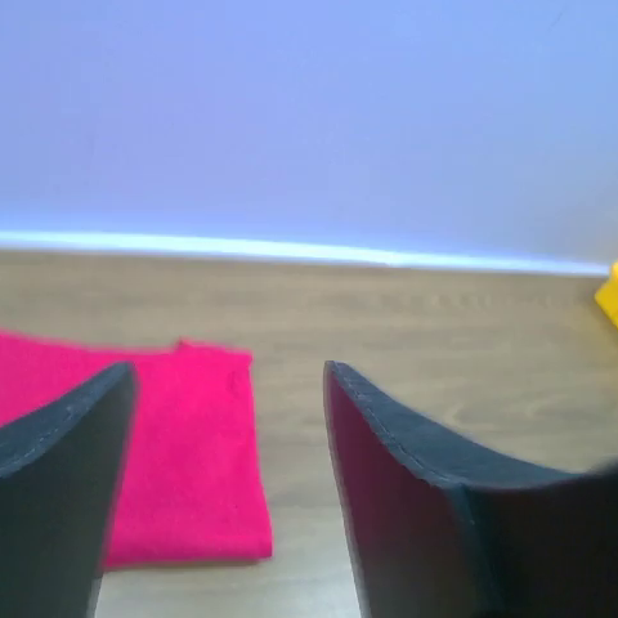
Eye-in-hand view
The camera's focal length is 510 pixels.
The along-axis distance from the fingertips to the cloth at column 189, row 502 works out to 5.8 centimetres.
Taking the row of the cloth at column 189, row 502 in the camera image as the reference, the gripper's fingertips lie above it.
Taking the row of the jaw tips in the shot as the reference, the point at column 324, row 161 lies above it.
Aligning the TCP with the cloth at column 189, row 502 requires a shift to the left.
